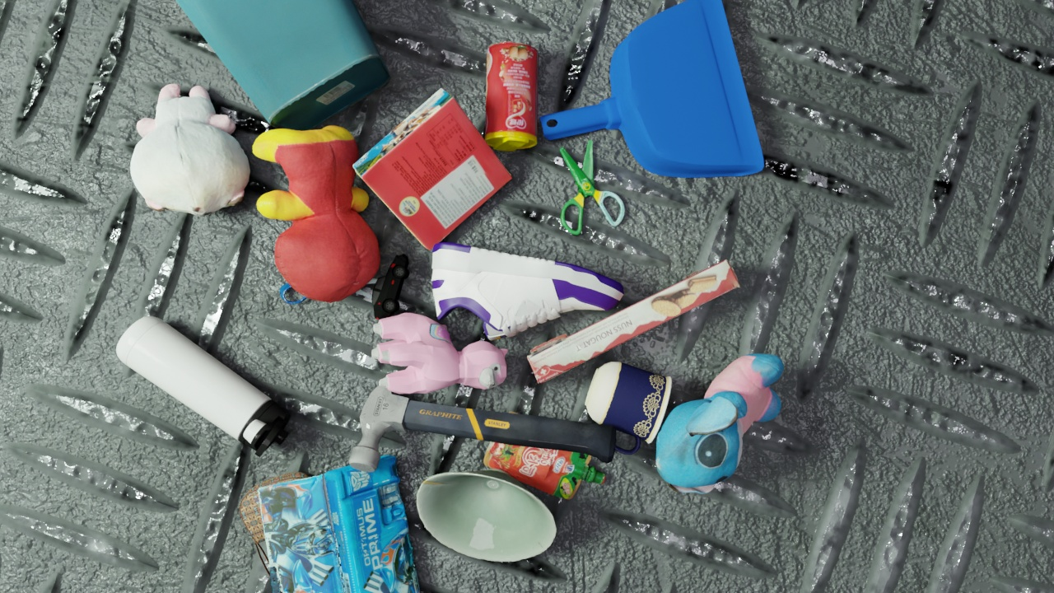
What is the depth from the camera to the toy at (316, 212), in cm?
91.7
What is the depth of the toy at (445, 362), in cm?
92.8
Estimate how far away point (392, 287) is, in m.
0.945
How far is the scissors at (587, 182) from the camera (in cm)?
98.1
